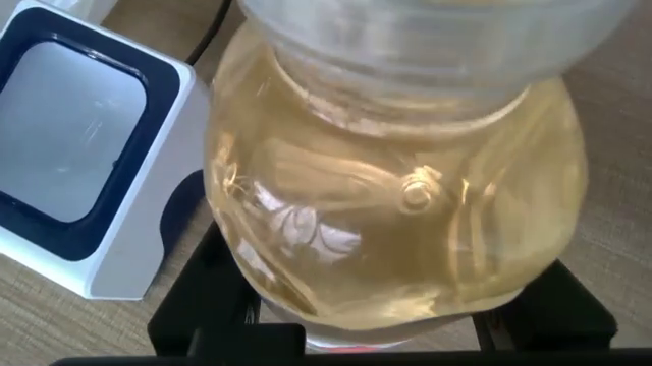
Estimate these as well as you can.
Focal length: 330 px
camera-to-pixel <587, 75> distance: 8.5 inches.
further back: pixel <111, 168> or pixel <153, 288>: Pixel <153, 288>.
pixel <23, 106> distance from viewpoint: 5.4 inches.
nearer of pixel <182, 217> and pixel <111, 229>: Pixel <111, 229>.
